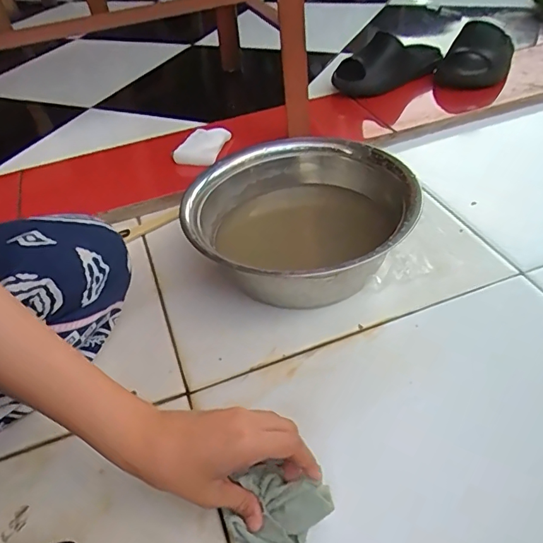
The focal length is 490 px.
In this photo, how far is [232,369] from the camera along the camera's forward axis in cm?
51.0

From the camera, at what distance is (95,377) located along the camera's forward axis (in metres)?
0.349

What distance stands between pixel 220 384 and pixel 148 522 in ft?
0.460

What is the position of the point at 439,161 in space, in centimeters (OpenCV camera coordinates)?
(35.2, -23.0, 103.0)

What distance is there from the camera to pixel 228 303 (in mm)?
576

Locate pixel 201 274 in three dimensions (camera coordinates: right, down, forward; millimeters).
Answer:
(-88, 4, 618)

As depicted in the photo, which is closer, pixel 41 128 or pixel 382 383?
pixel 382 383

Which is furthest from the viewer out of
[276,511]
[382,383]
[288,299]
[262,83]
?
[262,83]

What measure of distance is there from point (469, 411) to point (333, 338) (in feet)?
0.484

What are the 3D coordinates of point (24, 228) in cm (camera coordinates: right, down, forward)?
(-23.2, -4.0, 46.3)

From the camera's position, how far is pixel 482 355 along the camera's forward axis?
1.629ft

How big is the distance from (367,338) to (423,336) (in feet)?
0.194

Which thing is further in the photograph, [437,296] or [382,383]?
[437,296]

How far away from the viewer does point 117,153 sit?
5.347ft

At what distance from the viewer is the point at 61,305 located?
0.443 metres

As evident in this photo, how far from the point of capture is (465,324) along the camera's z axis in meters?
0.522

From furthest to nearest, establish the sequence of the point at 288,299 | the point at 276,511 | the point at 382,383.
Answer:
the point at 288,299 → the point at 382,383 → the point at 276,511

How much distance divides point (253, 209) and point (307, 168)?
0.108 meters

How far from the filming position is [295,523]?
378mm

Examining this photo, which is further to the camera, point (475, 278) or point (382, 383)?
point (475, 278)

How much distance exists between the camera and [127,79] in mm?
1412

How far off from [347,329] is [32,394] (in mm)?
318

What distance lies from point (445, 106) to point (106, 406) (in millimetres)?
823
